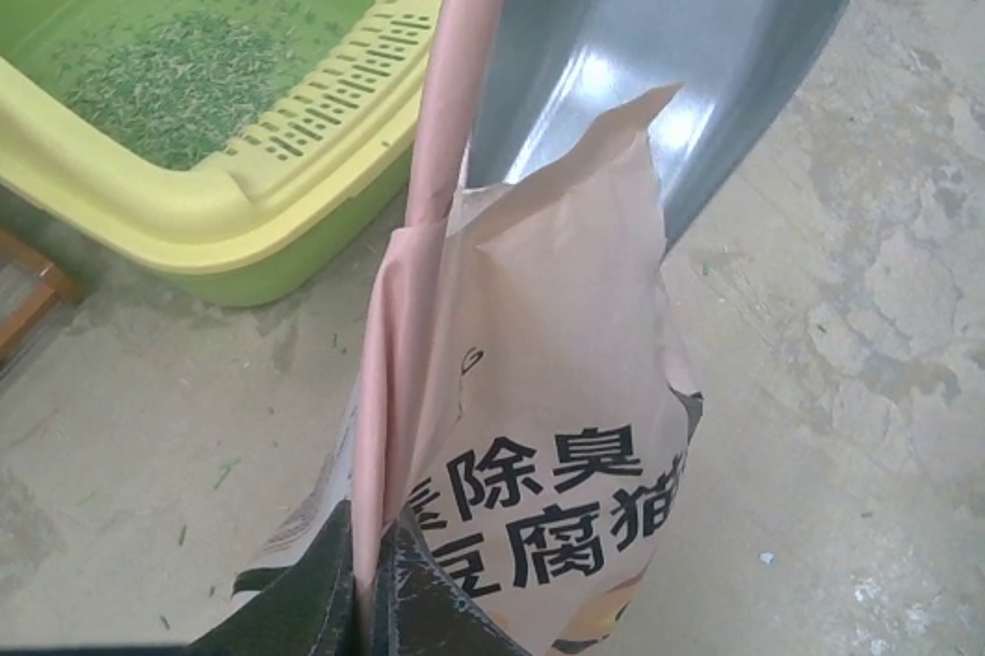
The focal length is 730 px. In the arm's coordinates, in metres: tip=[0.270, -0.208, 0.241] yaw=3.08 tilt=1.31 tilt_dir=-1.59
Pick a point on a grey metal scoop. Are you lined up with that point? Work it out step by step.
Grey metal scoop: pixel (610, 19)
Going straight down, the gripper lands at: (374, 514)
Offset right in the picture ~ 0.063 m
Offset up in the picture ~ 0.135 m
Picture right, in the arm's axes = (cos(yaw), sin(yaw)) = (cos(3.08), sin(3.08)) = (-0.998, 0.062)
Picture up, in the arm's axes = (-sin(yaw), cos(yaw)) = (-0.062, -0.998)
Move = offset right * picture right + offset up * picture up = 0.063 * (-0.998, 0.062) + 0.135 * (-0.062, -0.998) = (-0.071, -0.131) m
Goal = tip + move = (0.270, -0.208) + (-0.071, -0.131) = (0.199, -0.339) m
Length of the move = sqrt((-0.071)**2 + (-0.131)**2) = 0.149 m
Lined up (within 0.02 m)? 0.149 >= 0.02, so no
